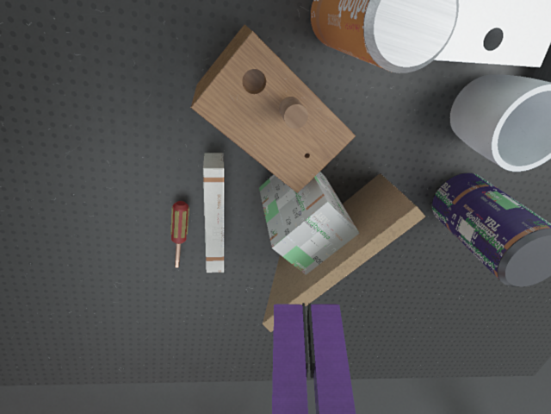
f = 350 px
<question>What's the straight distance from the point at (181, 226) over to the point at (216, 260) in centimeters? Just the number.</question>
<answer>5.1</answer>
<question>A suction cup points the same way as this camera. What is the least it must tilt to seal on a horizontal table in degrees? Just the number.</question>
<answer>31</answer>
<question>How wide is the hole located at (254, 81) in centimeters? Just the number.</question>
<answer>1.7</answer>
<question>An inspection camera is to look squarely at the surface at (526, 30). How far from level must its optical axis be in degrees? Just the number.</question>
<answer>90</answer>
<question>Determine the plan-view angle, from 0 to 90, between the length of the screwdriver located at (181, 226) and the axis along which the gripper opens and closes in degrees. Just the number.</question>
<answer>79</answer>
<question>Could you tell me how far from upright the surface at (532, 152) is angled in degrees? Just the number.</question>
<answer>0</answer>
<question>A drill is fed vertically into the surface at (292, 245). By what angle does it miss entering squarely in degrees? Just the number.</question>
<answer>0</answer>
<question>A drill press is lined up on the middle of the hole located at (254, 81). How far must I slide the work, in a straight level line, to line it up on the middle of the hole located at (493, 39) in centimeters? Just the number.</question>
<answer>19.1</answer>
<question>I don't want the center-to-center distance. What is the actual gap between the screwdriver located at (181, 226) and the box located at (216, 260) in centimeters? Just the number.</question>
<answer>1.7</answer>
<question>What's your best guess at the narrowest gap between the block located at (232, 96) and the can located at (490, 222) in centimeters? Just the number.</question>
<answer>16.5</answer>
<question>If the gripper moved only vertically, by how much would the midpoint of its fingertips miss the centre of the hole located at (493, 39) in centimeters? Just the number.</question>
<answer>19.9</answer>
